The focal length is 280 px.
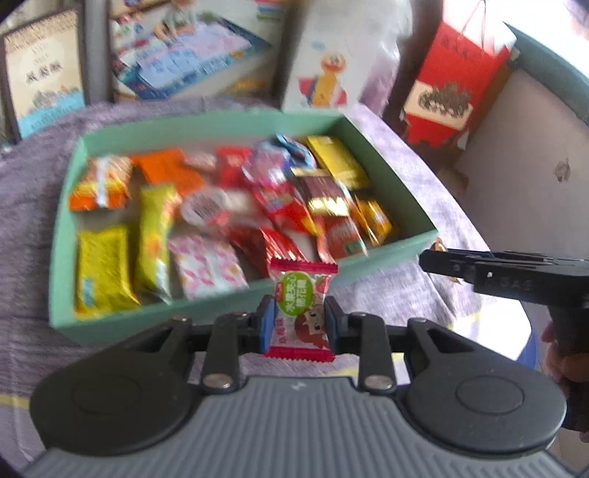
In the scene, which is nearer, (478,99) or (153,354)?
(153,354)

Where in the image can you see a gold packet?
(337, 162)

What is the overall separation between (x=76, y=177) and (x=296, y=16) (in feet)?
1.331

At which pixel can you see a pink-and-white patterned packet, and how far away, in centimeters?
(208, 267), 23.6 centimeters

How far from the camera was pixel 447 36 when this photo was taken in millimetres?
590

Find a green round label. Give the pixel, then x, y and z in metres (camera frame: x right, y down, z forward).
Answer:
[301,308], at (0.002, 0.039, 0.147)

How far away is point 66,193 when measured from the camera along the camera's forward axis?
0.195 meters

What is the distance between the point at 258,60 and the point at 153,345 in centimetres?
49.5

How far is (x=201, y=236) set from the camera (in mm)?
254

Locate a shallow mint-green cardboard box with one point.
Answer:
[155, 317]

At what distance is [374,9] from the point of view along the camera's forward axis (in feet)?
1.020

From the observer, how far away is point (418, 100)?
78.0cm

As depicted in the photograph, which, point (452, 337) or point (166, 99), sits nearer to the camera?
point (452, 337)

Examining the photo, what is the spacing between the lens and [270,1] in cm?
32.7

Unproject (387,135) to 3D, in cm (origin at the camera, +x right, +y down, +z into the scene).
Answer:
(18.8, -21.2, 52.3)

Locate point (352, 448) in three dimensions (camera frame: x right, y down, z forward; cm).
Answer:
(1.0, 4.0, 4.0)

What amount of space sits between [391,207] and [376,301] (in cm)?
12.8

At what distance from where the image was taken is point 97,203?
215 millimetres

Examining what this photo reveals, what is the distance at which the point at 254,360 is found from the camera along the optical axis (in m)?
0.211

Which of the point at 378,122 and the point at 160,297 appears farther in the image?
the point at 378,122

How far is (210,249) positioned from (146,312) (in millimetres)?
99

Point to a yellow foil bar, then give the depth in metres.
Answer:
(103,270), 0.195 metres
